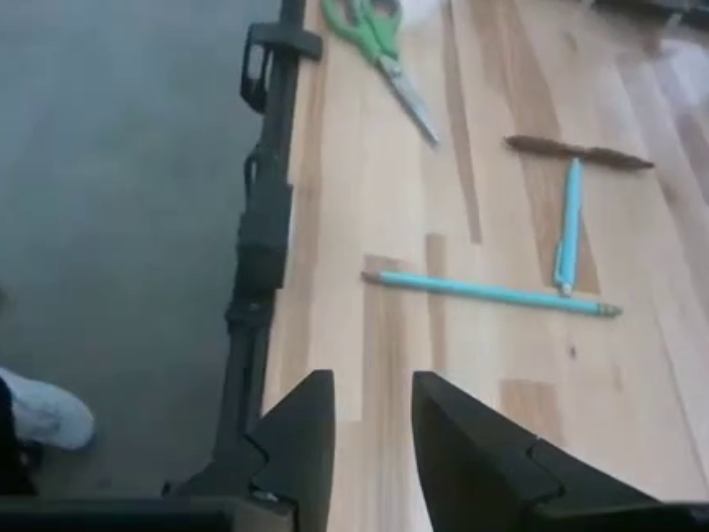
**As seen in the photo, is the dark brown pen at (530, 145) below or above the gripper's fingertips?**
The dark brown pen at (530, 145) appears above the gripper's fingertips in the photo.

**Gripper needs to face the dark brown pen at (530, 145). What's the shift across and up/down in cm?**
Shift 15.8 cm to the right and 2.0 cm up.

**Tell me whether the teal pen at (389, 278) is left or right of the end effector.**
Right, that's it.

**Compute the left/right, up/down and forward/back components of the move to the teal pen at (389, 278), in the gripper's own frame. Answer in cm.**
In the end effector's own frame, reaching the teal pen at (389, 278) takes a move of 3.1 cm to the right, 5.2 cm down and 22.7 cm forward.

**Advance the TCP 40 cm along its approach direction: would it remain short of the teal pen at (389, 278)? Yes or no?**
no

